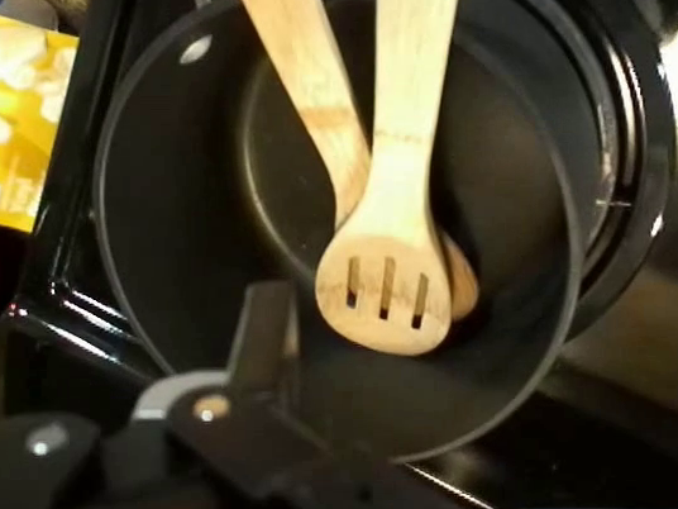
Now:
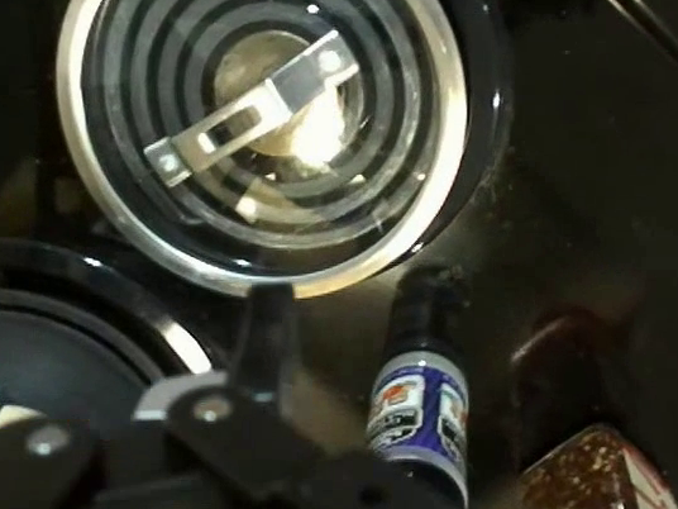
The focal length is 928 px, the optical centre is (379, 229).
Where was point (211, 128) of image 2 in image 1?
out of view
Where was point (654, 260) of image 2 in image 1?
out of view
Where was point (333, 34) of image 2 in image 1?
out of view
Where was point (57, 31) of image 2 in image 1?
out of view
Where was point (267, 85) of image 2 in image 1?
out of view
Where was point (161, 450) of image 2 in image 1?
on the gripper
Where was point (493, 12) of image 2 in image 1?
out of view
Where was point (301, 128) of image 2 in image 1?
out of view
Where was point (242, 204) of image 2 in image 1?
out of view
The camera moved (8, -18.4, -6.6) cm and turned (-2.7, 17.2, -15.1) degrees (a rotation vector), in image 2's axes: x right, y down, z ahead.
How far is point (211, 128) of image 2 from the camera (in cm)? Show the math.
Same point in image 1: out of view, so can't triangulate
Depth by eye ≈ 36.1 cm
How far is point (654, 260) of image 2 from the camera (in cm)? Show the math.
Same point in image 1: out of view, so can't triangulate
Depth by eye ≈ 41.7 cm
